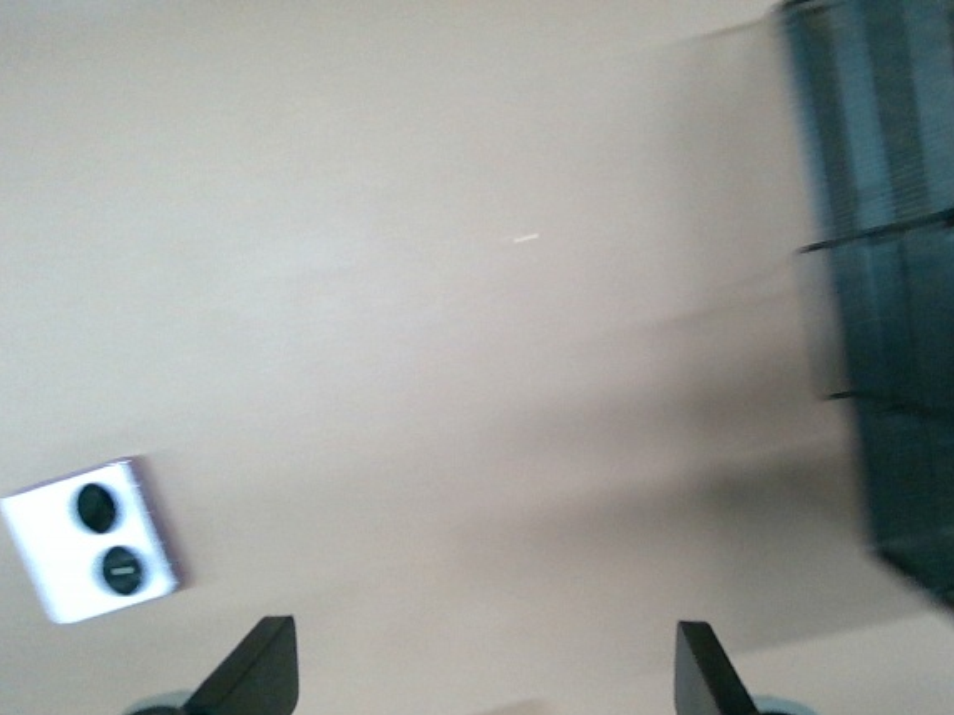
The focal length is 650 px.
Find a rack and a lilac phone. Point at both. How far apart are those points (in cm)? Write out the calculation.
Rack: at (948, 334), depth ~ 27.0 cm
Lilac phone: at (90, 539), depth ~ 39.3 cm
Gap in the image plane ~ 46.1 cm
Depth gap = 39.3 - 27.0 = 12.3 cm
Total distance = sqrt(gap in the image plane**2 + depth gap**2) = sqrt(46.1**2 + 12.3**2) = 47.7 cm
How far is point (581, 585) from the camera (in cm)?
40.0
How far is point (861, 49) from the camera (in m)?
0.284
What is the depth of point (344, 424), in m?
0.387
